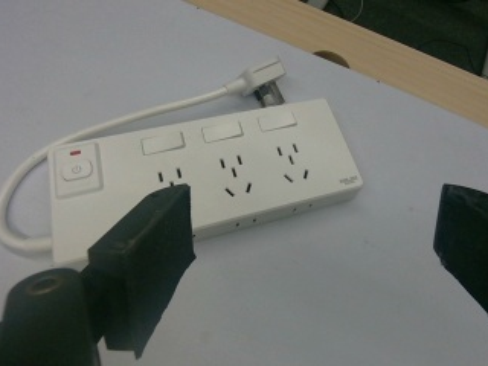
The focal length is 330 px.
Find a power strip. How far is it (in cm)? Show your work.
Pixel: (263, 160)
Opposite edges: (52, 206), (349, 152)
Apparent size = sqrt((349 - 52)^2 + (206 - 152)^2) = 302 px
Physical size: about 21.0 cm
Distance from the camera = focal length * physical size / apparent size = 330 * 21.0 / 302 = 22.9 cm
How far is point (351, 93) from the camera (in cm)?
31.8
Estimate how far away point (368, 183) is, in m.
0.28
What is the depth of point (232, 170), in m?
0.24
